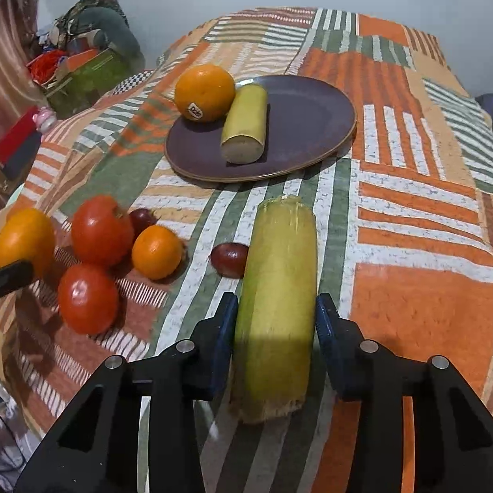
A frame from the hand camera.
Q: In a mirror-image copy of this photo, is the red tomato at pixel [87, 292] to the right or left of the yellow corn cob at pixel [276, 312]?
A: right
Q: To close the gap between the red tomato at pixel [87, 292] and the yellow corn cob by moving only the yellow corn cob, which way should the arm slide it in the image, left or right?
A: left
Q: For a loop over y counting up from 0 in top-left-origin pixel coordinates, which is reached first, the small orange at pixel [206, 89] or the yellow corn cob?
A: the small orange
